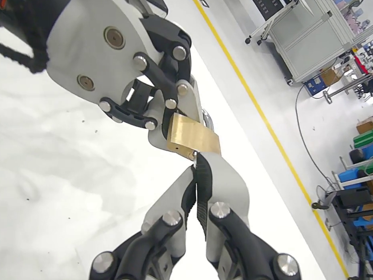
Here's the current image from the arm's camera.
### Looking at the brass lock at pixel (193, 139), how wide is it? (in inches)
1.1 inches.

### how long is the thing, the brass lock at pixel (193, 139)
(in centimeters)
4.4 centimeters.

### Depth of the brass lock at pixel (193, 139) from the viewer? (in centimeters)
14.4 centimeters.

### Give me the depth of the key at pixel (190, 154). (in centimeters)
14.8 centimeters.

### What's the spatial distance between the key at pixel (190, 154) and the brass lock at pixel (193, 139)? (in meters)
0.012 meters.

